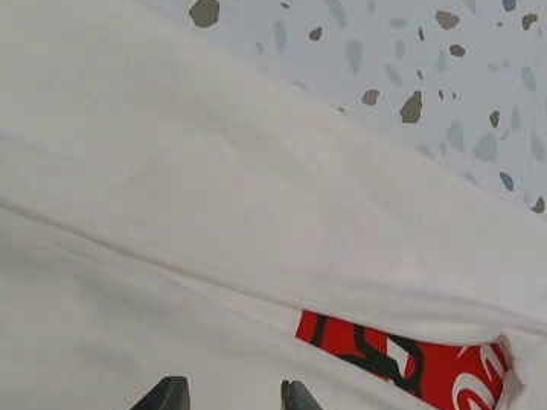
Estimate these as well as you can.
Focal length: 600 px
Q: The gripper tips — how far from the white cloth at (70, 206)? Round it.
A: roughly 16cm
